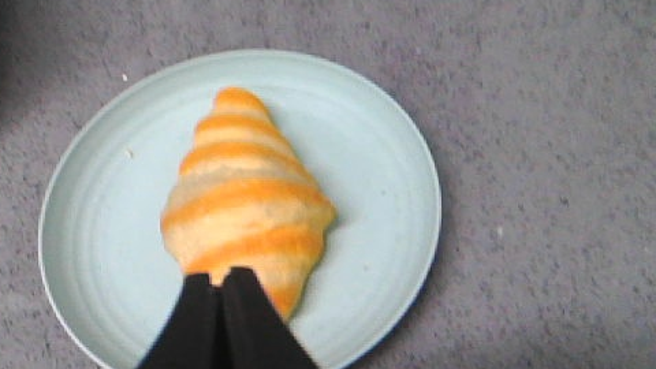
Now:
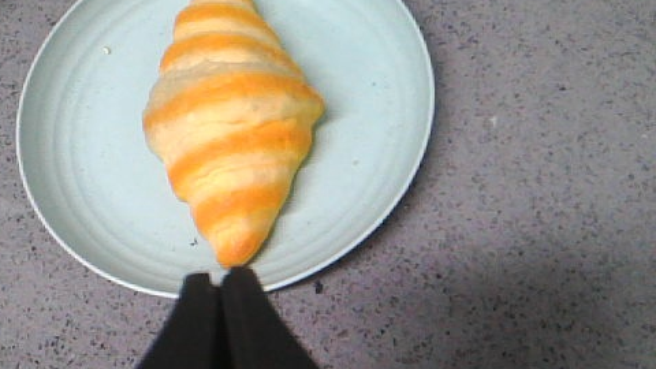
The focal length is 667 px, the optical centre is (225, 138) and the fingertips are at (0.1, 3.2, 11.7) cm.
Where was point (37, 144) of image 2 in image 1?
[58, 242]
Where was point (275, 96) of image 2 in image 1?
[288, 201]
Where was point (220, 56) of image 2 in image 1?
[237, 163]
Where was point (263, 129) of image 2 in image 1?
[276, 233]
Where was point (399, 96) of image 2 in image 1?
[407, 205]
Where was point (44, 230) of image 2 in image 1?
[59, 326]
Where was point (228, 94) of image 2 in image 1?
[243, 198]
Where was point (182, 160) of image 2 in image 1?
[197, 261]
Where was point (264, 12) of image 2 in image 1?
[279, 123]
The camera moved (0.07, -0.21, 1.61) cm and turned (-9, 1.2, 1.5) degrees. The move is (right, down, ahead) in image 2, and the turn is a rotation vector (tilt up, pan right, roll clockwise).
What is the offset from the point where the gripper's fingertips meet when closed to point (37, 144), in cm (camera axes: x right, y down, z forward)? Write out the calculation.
Same point in image 1: (58, 242)
Lens distortion: small
Corrected for the turn = (58, 242) rotated by (9, -1.2, -1.5) degrees = (47, 141)
Parallax in x = 47 - 37 = 10 px
Pixels from centre = 47 - 225 = -178 px
Depth = (focal length * move right - pixels from centre * move ahead) / parallax = (667 * 0.07 - (-178) * 1.61) / 10 = (46.69 - (-286.58)) / 10 = 333.27 / 10 = 33.3 cm
Right of the camera = (x - centre x) * depth / focal length = (37 - 225) * 33.3 / 667 = -9.4 cm
Down from the camera = (y - centre y) * depth / focal length = (144 - 138) * 33.3 / 667 = 0.3 cm
Offset = (right, down, depth) - fingertips = (-9.4, 0.3, 33.3) - (0.1, 3.2, 11.7) = (-9.5, -2.9, 21.6) cm
If I closed now, would that point be between the fingertips? no
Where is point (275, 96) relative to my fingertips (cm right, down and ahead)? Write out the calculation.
Same point in image 1: (288, 201)
Lens distortion: small
Corrected for the turn = (288, 201) rotated by (9, -1.2, -1.5) degrees = (274, 94)
Parallax in y = 94 - 96 = -2 px, too small to triangulate
Depth by eye ≈ 29.0 cm
Right of the camera = (x - centre x) * depth / focal length = (275 - 225) * 29.0 / 667 = 2.2 cm
Down from the camera = (y - centre y) * depth / focal length = (96 - 138) * 29.0 / 667 = -1.8 cm
Offset = (right, down, depth) - fingertips = (2.2, -1.8, 29.0) - (0.1, 3.2, 11.7) = (2.1, -5.0, 17.3) cm
If I closed now, would that point be between the fingertips? no
